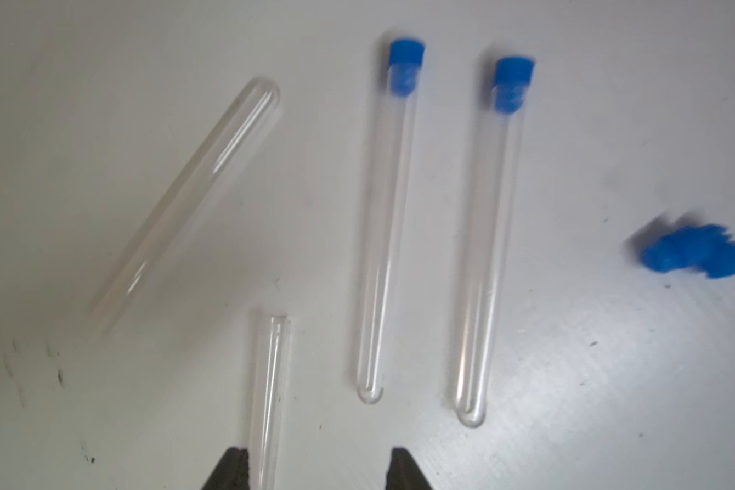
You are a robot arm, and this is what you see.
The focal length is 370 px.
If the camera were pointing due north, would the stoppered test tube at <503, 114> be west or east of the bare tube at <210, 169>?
East.
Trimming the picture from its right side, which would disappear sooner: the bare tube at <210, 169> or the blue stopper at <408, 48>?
The blue stopper.
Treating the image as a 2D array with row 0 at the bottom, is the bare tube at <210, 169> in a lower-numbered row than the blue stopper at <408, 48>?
Yes.
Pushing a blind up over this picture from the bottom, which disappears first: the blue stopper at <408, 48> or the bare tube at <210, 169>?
The bare tube.
